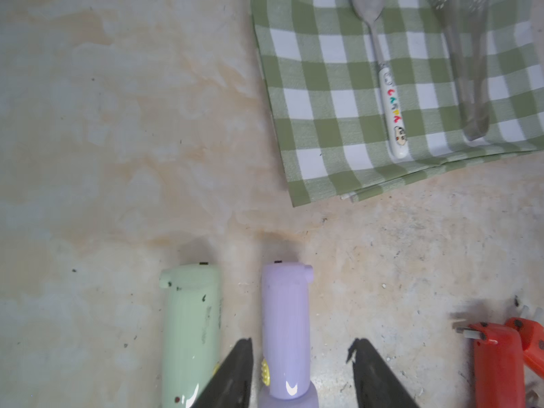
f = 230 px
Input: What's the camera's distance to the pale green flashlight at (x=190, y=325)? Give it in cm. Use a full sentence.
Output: The estimated depth of the pale green flashlight at (x=190, y=325) from the camera is 15.2 centimeters.
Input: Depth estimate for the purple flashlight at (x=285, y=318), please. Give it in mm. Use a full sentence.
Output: The depth of the purple flashlight at (x=285, y=318) is 160 millimeters.
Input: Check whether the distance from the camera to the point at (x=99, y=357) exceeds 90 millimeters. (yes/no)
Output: Yes
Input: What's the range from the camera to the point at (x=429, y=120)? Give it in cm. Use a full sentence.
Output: Measured from the camera, the point at (x=429, y=120) is 21.7 centimeters away.
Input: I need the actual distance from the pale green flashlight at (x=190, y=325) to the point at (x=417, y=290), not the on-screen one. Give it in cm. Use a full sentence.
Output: The distance of the pale green flashlight at (x=190, y=325) from the point at (x=417, y=290) is about 20.1 centimeters.
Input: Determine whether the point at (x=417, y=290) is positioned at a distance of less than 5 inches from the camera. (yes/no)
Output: No
